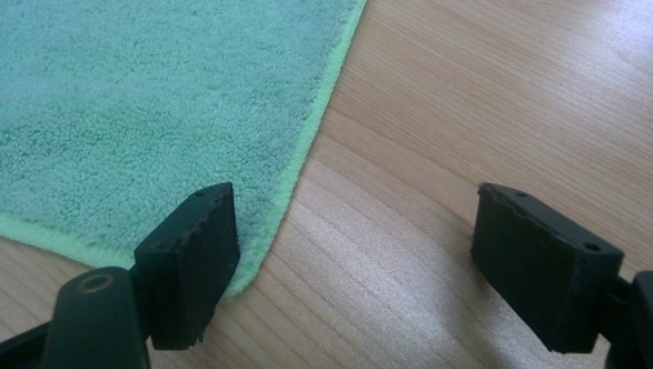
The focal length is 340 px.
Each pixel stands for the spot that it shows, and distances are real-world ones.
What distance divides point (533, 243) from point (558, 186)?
0.060 m

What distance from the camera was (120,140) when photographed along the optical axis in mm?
123

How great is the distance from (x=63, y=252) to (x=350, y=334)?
0.303 feet

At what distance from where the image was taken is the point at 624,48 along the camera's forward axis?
145 millimetres

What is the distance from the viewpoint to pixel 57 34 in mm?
147

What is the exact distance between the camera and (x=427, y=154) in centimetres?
12.0

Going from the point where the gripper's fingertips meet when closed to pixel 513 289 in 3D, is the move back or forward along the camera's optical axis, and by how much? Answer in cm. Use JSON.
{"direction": "back", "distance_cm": 3.8}

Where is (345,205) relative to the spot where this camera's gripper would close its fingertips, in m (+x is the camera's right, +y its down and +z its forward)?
(-0.002, 0.000, -0.001)

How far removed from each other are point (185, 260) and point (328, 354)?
51 mm

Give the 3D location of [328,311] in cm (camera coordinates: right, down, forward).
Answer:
(0.1, 3.7, 9.6)

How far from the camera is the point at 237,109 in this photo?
0.428ft

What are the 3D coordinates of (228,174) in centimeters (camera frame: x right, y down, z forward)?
(-3.4, -0.3, 11.7)

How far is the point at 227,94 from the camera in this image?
134mm

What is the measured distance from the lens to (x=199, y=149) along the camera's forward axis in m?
0.122

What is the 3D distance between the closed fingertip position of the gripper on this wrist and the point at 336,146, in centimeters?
2.3

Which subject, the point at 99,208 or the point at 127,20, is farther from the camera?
the point at 127,20

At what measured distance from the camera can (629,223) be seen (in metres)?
0.108

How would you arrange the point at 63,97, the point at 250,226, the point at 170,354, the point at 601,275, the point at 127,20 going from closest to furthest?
the point at 601,275 < the point at 170,354 < the point at 250,226 < the point at 63,97 < the point at 127,20

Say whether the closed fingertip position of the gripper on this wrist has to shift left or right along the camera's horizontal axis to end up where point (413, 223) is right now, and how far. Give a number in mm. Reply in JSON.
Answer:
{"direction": "right", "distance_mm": 19}

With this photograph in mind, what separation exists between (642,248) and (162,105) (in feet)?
0.564

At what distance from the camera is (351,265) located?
10.2 centimetres

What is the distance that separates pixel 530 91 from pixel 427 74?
41 mm

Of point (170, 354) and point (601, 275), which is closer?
point (601, 275)

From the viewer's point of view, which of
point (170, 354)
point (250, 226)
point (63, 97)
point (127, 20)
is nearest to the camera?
point (170, 354)

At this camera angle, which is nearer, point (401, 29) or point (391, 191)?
point (391, 191)

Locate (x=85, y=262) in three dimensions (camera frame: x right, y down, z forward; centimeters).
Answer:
(-7.4, 2.4, 10.2)

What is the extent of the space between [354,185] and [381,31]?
0.080 metres
